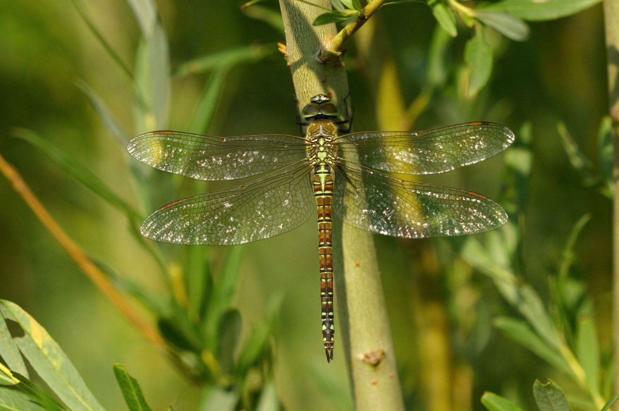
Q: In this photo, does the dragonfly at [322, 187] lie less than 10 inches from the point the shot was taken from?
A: Yes.
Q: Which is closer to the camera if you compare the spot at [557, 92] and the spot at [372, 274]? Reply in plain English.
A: From the camera's viewpoint, the closer of the spot at [557, 92] and the spot at [372, 274] is the spot at [372, 274].
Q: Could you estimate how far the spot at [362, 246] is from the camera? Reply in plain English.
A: The distance from the camera to the spot at [362, 246] is 6.3 inches.
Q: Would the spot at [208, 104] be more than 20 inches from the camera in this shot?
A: No.
